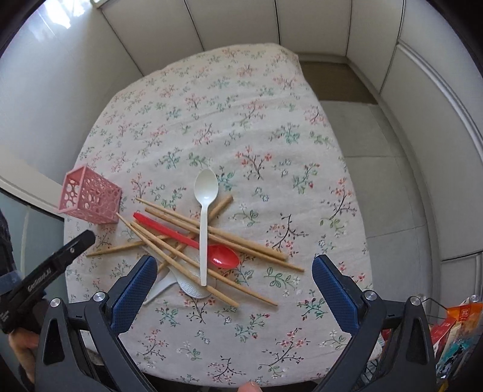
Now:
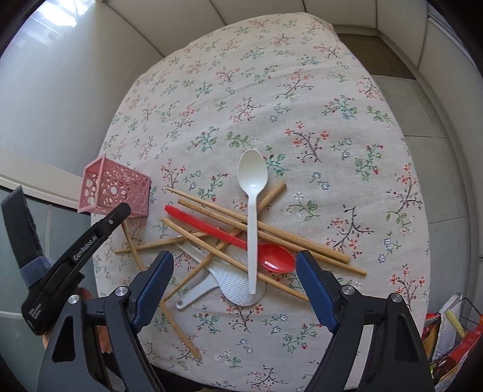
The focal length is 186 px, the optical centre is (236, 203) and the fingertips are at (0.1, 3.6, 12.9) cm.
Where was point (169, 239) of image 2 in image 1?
[135, 242]
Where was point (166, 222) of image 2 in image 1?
[133, 228]
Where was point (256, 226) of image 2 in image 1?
[207, 230]
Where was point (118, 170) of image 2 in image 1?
[95, 179]
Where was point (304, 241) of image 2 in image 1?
[247, 242]
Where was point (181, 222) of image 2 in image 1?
[147, 227]
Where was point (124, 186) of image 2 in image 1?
[100, 194]
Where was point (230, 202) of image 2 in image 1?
[187, 211]
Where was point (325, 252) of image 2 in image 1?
[265, 251]
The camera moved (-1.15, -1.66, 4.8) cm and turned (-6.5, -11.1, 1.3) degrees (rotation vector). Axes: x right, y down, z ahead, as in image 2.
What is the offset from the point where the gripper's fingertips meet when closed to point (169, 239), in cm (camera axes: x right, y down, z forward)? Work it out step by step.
Match in image 1: (135, 242)
Lens distortion: too large to triangulate
Estimated depth ≈ 24.1 cm
Right of the camera ≈ -9.2 cm
Down from the camera ≈ 4.9 cm
Offset = (right, down, depth) - fingertips = (-9.2, 4.9, 24.1) - (0.1, 3.6, 12.9) = (-9.3, 1.3, 11.2) cm
If I closed now, would that point be between the fingertips? no
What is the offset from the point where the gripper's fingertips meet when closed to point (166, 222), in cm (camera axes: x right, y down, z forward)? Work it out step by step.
Match in image 1: (133, 228)
Lens distortion: too large to triangulate
Estimated depth ≈ 23.6 cm
Right of the camera ≈ -9.3 cm
Down from the camera ≈ 2.6 cm
Offset = (right, down, depth) - fingertips = (-9.3, 2.6, 23.6) - (0.1, 3.6, 12.9) = (-9.4, -1.0, 10.7) cm
If I closed now, would that point be between the fingertips? no
